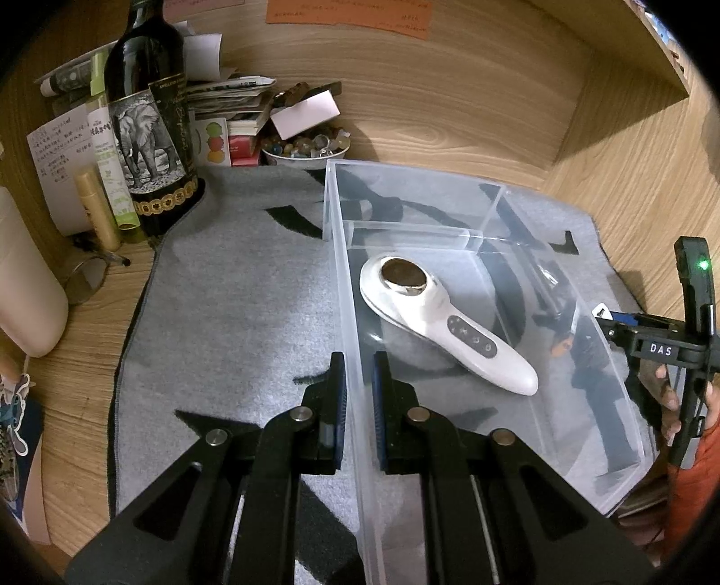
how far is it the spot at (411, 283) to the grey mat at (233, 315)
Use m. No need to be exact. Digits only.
0.13
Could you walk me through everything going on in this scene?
A clear plastic bin holding a white handheld device sits on a grey cloth with black shapes, on a wooden desk. Behind it are a dark bottle with an elephant label, stacked papers and books, and a bowl full of small items. Black gripper jaws reach in from the bottom, and a hand on the right holds another black device marked DAS.
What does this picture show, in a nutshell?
A black gripper is poised at the edge of a transparent bin with a white handheld gadget inside, on a cluttered wooden desk.
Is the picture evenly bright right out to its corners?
No, some corners are dark.
